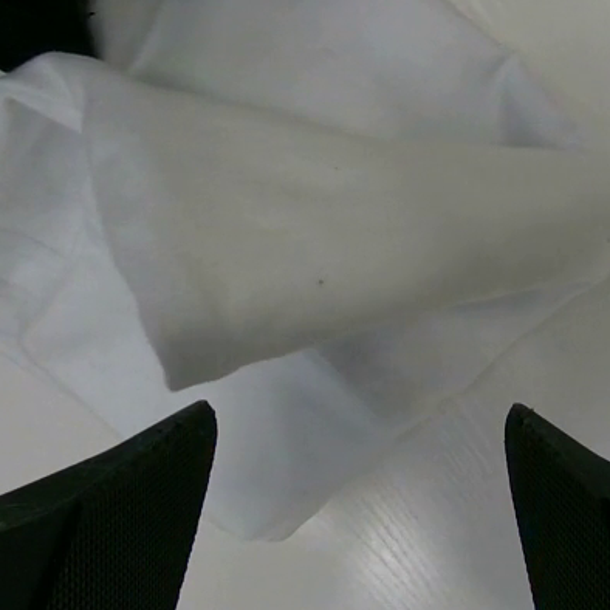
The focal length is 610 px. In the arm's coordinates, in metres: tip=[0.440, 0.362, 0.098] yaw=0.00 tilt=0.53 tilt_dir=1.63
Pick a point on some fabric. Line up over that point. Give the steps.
Fabric: pixel (16, 228)
Where the gripper would land: (372, 330)
Gap right in the picture ≈ -0.124 m
Gap up in the picture ≈ 0.034 m
Picture right, in the arm's axes = (cos(yaw), sin(yaw)) = (cos(0.00), sin(0.00)) = (1.000, 0.000)
Picture up, in the arm's axes = (-sin(yaw), cos(yaw)) = (0.000, 1.000)
Move = gap right · picture right + gap up · picture up = -0.124 · (1.000, 0.000) + 0.034 · (0.000, 1.000) = (-0.124, 0.034) m
Goal = tip + move = (0.440, 0.362) + (-0.124, 0.034) = (0.316, 0.396) m
Distance to move = √((-0.124)² + 0.034²) = 0.129 m
Already lined up (within 0.02 m)? 0.129 ≥ 0.02, so no
